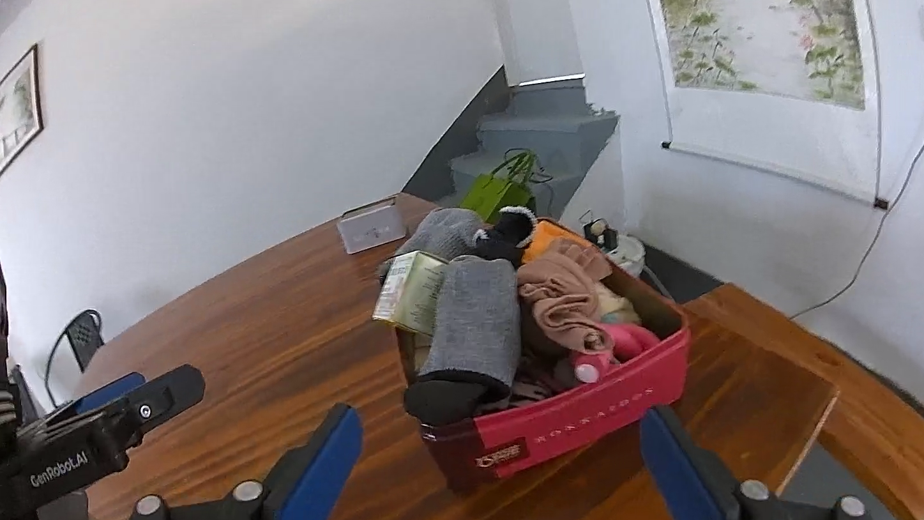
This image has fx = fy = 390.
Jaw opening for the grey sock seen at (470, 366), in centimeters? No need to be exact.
Close to 5 centimeters.
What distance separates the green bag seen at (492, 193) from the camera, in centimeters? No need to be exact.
138 centimeters, roughly.
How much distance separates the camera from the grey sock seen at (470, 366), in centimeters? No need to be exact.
Around 20 centimeters.
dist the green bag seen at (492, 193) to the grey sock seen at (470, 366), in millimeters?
approx 1255 millimeters
